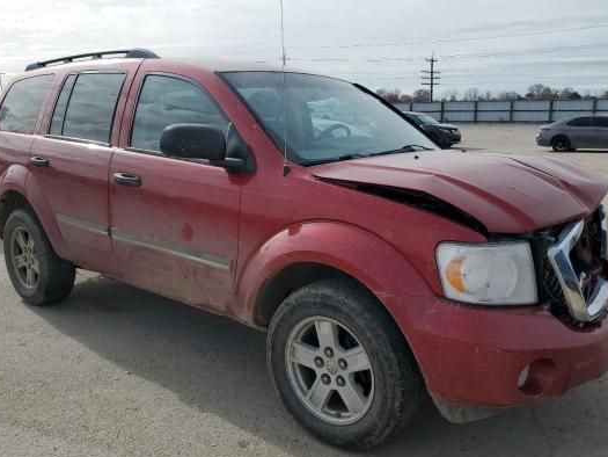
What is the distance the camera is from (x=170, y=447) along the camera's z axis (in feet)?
9.78

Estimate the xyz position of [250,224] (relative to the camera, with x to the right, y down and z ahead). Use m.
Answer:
(-0.28, -0.02, 3.22)

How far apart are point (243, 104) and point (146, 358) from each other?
1772 millimetres

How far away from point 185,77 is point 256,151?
827 mm

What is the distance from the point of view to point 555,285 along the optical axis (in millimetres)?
2626

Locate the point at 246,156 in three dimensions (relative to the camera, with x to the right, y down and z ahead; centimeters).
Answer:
(-30, -38, 327)

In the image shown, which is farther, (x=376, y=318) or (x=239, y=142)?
(x=239, y=142)

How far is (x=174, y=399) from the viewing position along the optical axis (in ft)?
11.4

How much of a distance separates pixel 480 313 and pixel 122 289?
3802mm

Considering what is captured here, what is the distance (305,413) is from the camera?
3.07m

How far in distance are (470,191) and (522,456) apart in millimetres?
1287

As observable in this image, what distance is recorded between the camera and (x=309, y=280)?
326 cm

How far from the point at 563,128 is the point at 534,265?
72.8ft

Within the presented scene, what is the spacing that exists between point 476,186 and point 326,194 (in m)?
0.68

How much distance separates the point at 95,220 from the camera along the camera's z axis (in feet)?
13.6

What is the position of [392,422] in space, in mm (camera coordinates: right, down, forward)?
(390, 860, 2746)

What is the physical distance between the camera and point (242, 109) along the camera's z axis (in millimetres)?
3410

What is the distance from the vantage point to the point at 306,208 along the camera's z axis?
118 inches

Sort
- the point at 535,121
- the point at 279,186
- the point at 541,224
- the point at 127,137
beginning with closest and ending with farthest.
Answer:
1. the point at 541,224
2. the point at 279,186
3. the point at 127,137
4. the point at 535,121

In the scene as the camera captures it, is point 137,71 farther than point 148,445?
Yes

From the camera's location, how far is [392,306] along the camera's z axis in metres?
2.64

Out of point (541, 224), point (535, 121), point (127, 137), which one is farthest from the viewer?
point (535, 121)
